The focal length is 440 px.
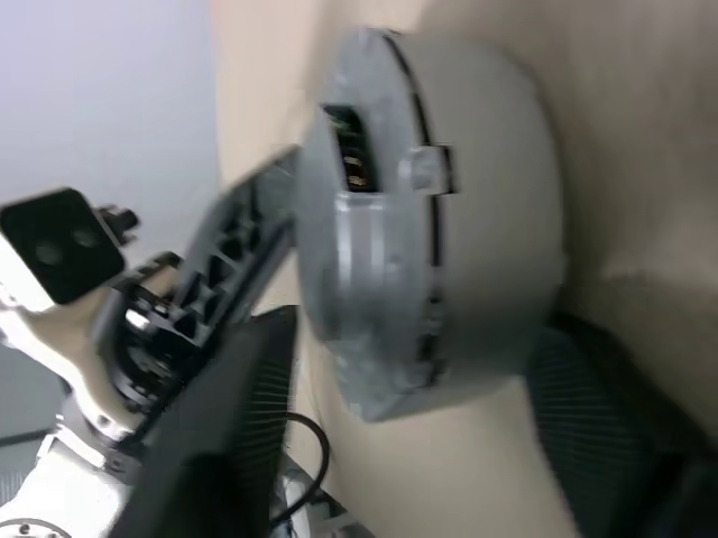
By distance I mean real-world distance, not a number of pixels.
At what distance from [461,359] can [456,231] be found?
0.083 feet

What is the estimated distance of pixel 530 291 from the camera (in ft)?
0.249

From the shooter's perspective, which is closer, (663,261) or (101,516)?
(663,261)

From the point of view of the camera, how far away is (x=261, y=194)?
0.402 ft

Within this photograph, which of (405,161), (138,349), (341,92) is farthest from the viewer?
(138,349)

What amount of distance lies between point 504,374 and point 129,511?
6.7 cm

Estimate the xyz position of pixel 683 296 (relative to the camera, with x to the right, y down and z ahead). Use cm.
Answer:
(5.5, 0.4, 7.3)

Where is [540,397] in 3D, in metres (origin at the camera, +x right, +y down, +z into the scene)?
(0.034, 0.023, 0.080)

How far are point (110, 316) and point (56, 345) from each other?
0.030m

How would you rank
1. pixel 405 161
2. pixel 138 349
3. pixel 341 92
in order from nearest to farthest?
pixel 405 161
pixel 341 92
pixel 138 349

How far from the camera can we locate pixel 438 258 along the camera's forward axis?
0.228ft

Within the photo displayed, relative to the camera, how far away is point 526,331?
0.264 ft

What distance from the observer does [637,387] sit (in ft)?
0.222

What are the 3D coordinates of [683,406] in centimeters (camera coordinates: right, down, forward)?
(5.7, 2.4, 7.6)

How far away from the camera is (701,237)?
0.070 metres

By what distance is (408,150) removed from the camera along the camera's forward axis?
0.069 m

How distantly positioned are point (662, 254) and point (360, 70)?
0.065 m

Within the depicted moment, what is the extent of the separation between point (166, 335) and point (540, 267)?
11.8 centimetres

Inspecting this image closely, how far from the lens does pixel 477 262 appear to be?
0.072 meters

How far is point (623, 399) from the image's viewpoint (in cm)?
6.6

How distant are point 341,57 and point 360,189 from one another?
0.041 m

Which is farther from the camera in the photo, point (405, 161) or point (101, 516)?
point (101, 516)
